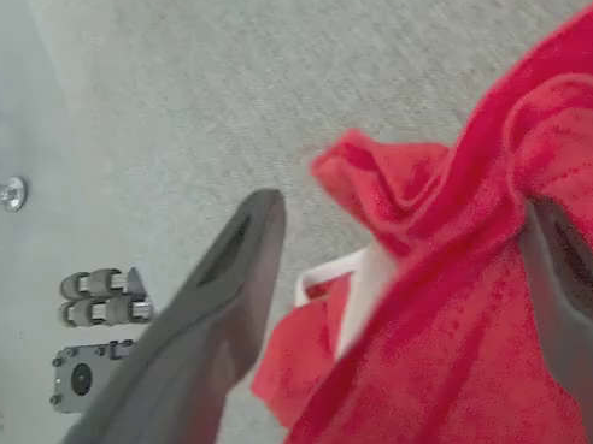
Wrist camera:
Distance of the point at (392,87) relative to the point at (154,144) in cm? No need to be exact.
9 cm.
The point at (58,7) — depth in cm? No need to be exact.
23 cm.
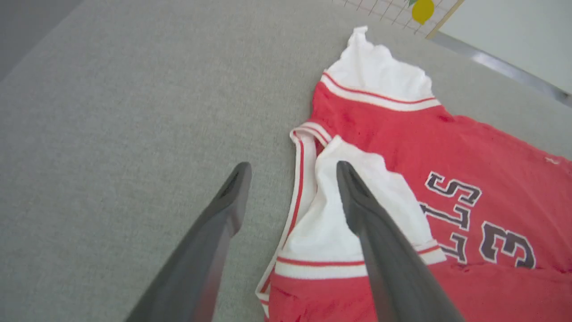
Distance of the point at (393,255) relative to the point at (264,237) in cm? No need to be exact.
14 cm.
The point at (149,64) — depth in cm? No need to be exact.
23 cm.
